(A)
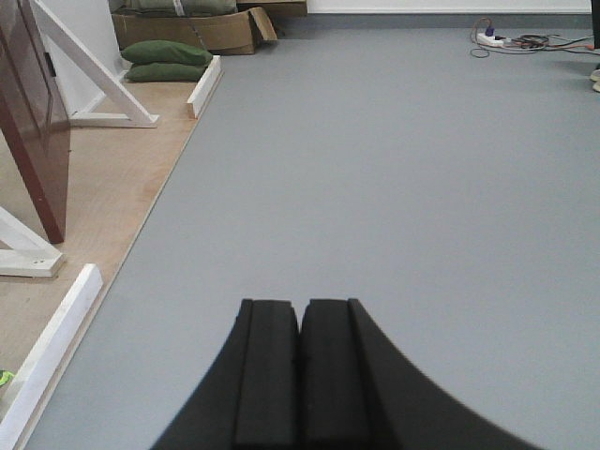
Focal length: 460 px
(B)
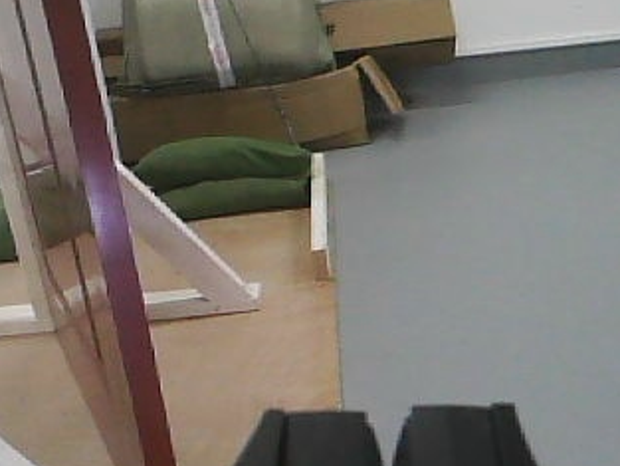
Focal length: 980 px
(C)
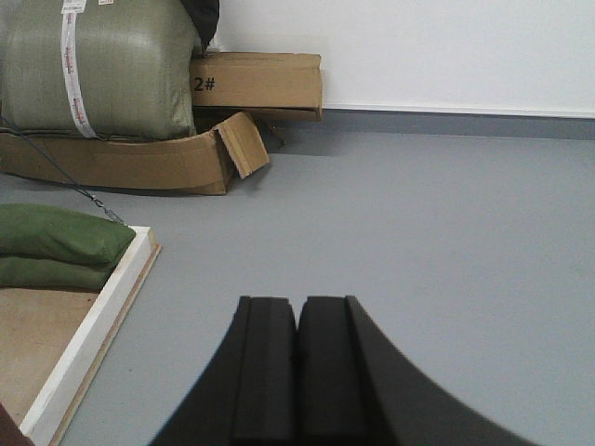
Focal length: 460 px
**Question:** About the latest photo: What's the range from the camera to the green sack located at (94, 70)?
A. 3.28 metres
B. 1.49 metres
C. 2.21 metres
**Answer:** B

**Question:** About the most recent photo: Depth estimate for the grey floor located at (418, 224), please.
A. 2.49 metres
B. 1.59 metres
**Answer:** B

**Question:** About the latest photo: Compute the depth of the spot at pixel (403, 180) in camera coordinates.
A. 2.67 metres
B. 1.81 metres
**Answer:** B

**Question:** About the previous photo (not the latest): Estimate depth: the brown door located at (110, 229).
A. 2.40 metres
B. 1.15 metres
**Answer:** B

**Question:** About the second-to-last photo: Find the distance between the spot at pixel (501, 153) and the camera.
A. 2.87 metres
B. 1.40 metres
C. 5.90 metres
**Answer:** A

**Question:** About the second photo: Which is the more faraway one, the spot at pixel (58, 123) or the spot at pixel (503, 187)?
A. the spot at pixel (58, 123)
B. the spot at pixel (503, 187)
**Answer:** B

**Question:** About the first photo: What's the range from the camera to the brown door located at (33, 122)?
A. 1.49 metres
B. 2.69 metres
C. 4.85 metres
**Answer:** A

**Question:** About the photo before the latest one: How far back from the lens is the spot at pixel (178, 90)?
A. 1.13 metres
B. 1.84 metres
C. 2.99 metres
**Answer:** C

